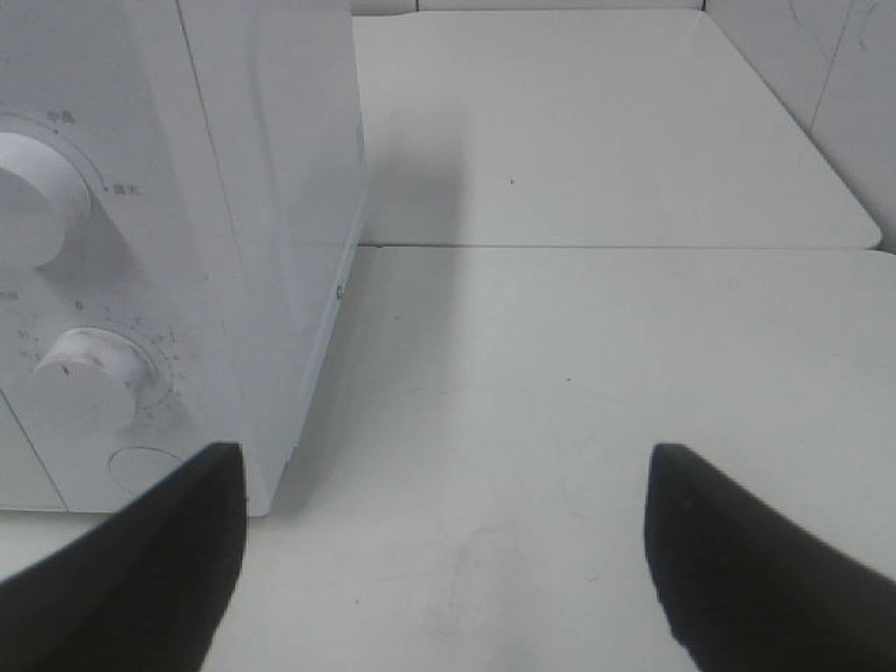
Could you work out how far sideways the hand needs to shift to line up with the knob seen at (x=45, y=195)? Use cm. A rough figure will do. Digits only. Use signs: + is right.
-11
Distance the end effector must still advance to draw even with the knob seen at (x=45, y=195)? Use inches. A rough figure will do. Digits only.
4
